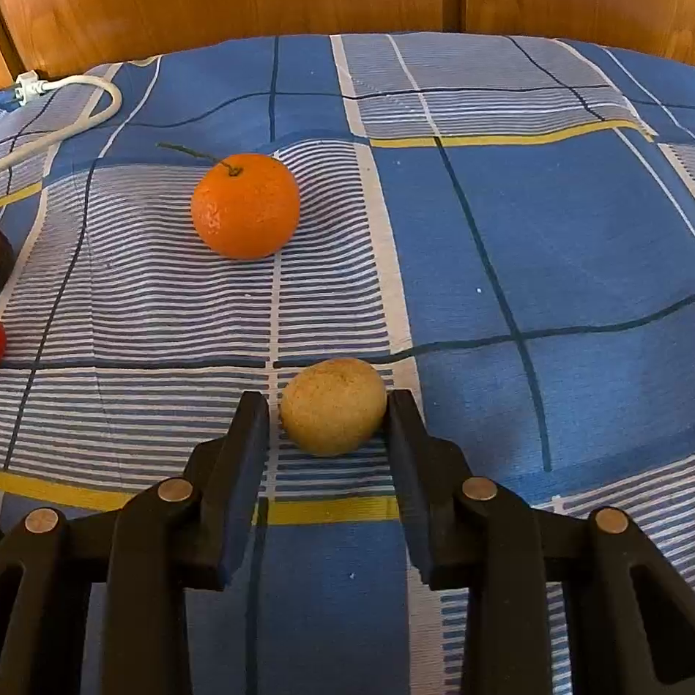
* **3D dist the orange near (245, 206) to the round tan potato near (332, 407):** 75 millimeters
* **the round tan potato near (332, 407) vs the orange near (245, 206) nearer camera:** The round tan potato
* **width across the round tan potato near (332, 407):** 28 millimeters
